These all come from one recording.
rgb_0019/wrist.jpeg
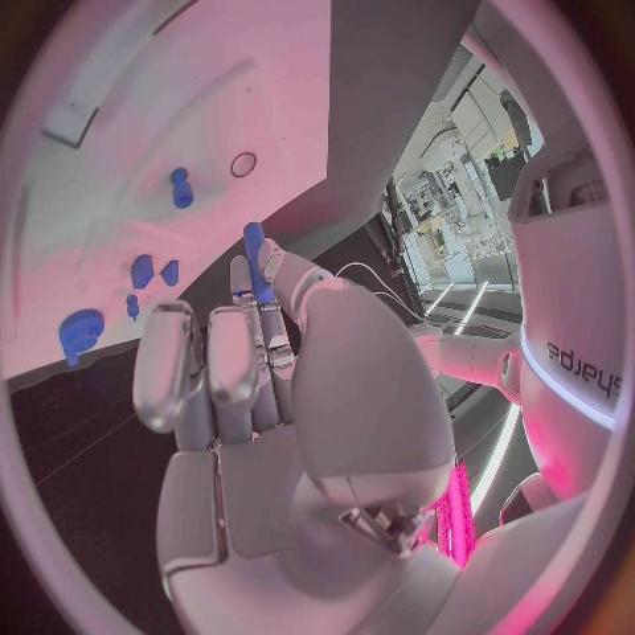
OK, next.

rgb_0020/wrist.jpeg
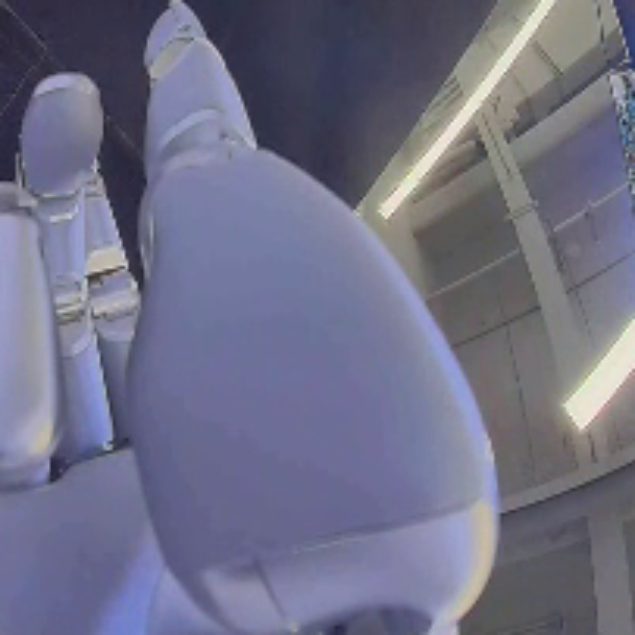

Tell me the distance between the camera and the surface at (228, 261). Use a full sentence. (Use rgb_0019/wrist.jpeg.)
The z-distance from the camera to the surface at (228, 261) is 10.5 inches.
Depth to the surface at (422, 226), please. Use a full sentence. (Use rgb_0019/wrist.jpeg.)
From the lens, the surface at (422, 226) is about 110.4 inches away.
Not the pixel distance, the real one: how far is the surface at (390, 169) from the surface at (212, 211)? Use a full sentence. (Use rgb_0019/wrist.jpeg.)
The estimated distance from the surface at (212, 211) to the surface at (390, 169) is 13.2 inches.
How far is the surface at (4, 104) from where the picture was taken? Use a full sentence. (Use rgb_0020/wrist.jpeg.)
Judging by eye, the surface at (4, 104) is 20.1 inches from the camera.
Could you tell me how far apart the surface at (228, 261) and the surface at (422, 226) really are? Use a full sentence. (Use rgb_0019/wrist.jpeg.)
The distance from the surface at (228, 261) to the surface at (422, 226) is 141.4 inches.
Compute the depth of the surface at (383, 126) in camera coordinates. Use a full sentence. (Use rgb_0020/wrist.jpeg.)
Seen from the camera, the surface at (383, 126) lies at a depth of 44.9 inches.
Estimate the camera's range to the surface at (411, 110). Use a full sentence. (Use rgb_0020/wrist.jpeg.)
The z-distance from the camera to the surface at (411, 110) is 45.3 inches.
